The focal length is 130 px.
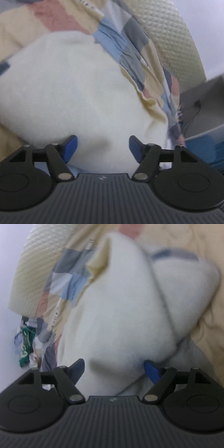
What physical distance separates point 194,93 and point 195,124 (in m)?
0.42

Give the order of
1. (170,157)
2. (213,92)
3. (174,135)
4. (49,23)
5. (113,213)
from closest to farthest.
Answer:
(113,213) → (170,157) → (49,23) → (174,135) → (213,92)

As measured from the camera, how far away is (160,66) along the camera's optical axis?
28.33 inches

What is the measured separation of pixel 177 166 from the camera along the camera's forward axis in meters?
0.07

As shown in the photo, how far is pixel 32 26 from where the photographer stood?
0.22 metres

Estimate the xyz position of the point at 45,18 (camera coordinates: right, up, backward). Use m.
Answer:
(-0.189, 0.272, -0.266)

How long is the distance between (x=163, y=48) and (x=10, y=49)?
1.19 metres

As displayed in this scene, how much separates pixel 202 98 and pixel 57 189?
196.9cm

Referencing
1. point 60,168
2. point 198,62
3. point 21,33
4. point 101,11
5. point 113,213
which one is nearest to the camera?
point 113,213

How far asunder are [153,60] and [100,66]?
51.7 cm

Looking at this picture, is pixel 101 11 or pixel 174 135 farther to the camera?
pixel 174 135

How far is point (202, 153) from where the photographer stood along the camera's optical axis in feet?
4.14

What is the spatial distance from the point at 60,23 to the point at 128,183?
0.44 m

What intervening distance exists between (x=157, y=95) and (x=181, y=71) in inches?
29.94

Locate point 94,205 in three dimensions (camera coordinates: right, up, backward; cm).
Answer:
(-0.6, -3.8, -4.2)

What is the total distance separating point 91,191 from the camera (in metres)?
0.05

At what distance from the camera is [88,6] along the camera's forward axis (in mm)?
442

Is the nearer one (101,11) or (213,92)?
(101,11)

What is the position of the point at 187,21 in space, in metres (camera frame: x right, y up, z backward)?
(0.753, 0.859, -0.848)

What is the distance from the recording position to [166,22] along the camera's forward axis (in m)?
0.84

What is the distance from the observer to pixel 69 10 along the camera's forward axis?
1.223ft

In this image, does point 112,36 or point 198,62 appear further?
point 198,62

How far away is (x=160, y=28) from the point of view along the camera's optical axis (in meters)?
0.89
